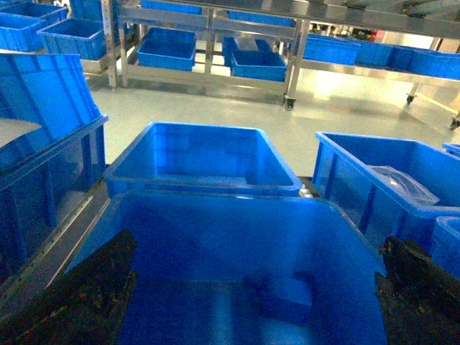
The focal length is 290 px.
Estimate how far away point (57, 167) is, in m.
0.563
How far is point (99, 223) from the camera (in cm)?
33.4
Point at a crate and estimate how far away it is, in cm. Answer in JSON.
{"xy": [171, 156], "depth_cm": 86.1}
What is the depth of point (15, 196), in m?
0.439
